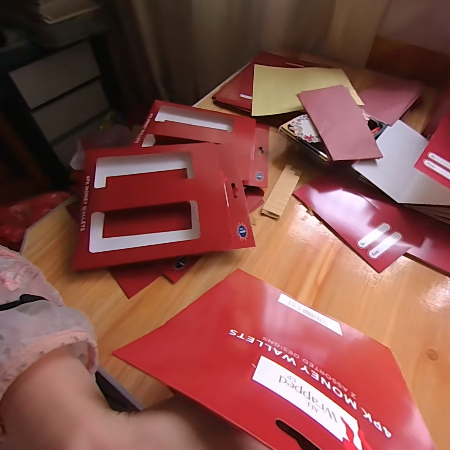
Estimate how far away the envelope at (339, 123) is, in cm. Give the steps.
Endpoints: (322, 88), (360, 160)
Physical size: about 14.4 cm
Apparent size = sqrt((360 - 322)^2 + (160 - 88)^2) = 81 px
Focal length: about 270 px
Distance = focal length * physical size / apparent size = 270 * 14.4 / 81 = 48.0 cm
